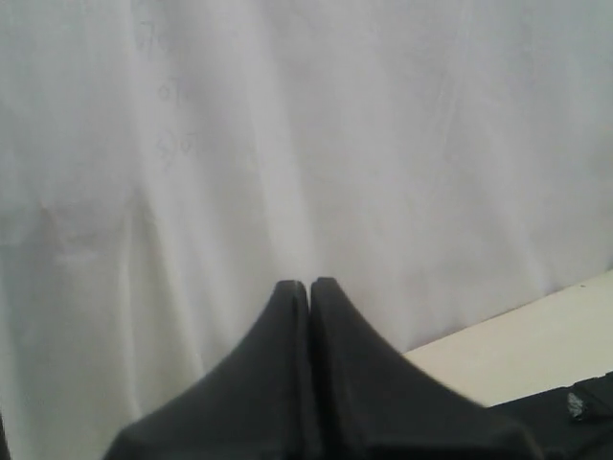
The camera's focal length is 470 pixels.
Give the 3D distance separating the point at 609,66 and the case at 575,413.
30.0 in.
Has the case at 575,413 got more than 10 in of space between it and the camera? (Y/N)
Y.
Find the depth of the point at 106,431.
24.6 in.
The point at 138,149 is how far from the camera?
23.8 in.
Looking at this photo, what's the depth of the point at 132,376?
24.7 in.
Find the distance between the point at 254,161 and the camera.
26.8 in.
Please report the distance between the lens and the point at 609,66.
37.3 in.
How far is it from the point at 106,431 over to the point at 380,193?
20.3 in.
